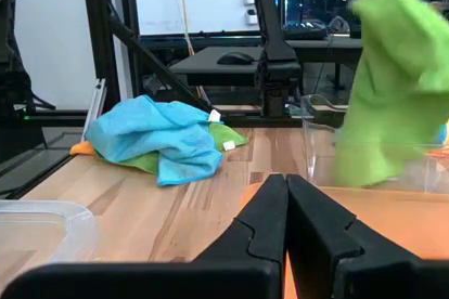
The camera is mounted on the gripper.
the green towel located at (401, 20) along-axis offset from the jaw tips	0.277 m.
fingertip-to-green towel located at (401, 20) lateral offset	0.138 m right.
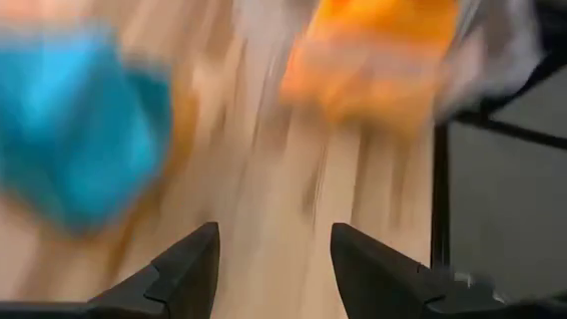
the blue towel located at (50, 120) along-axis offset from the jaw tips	0.145 m.
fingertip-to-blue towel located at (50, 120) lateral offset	0.159 m left.
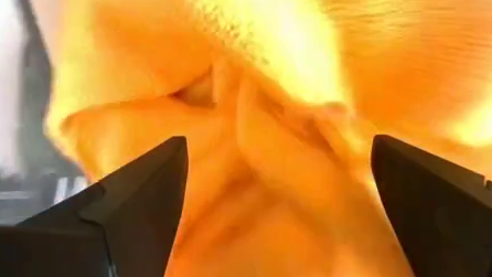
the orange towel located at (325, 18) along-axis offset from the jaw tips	0.025 m.
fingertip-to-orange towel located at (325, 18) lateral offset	0.015 m right.
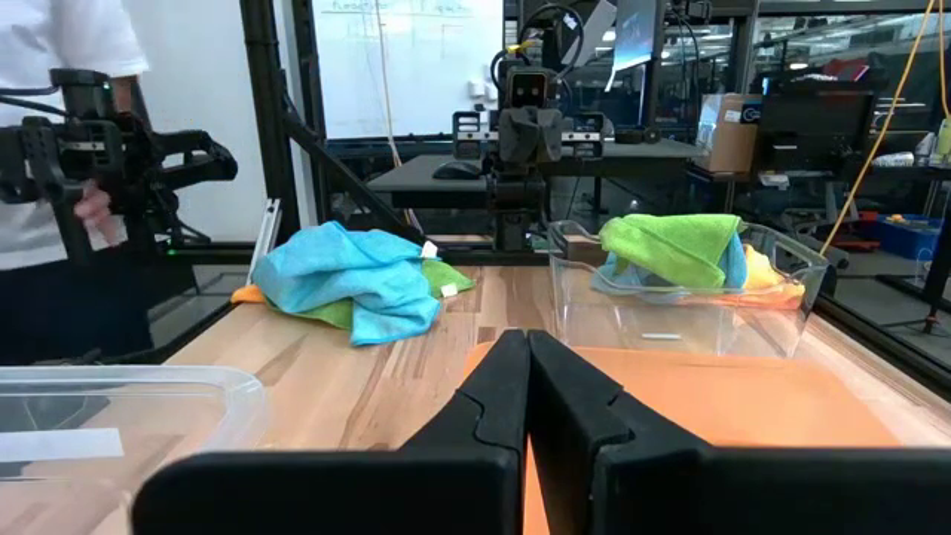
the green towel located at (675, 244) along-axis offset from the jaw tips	0.328 m.
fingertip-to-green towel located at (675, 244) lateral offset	0.165 m right.
